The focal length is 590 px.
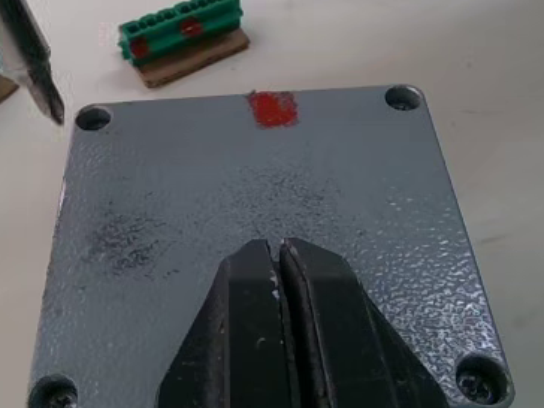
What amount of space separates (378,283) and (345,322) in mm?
23

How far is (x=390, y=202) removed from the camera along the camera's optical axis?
0.370 ft

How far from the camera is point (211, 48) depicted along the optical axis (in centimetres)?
21.4

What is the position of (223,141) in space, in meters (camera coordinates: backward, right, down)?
(-0.122, -0.010, -0.013)

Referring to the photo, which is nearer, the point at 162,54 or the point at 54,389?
the point at 54,389

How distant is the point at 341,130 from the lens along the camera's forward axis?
4.86 inches

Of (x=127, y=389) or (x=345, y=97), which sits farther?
(x=345, y=97)

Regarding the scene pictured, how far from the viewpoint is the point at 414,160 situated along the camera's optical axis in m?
0.12

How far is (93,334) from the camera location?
0.312 feet

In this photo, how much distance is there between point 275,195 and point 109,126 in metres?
0.04

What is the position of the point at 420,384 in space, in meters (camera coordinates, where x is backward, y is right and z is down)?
(-0.069, 0.017, 0.021)

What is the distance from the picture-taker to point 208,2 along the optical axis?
211mm

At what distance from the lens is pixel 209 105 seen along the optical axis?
0.417 ft

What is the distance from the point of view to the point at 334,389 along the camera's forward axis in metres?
0.06

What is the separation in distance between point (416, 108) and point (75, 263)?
7.7cm

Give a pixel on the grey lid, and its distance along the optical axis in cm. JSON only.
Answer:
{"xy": [256, 193], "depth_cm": 11.3}

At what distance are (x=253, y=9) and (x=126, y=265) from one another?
15.7 centimetres

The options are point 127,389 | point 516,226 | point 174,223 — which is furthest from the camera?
point 516,226
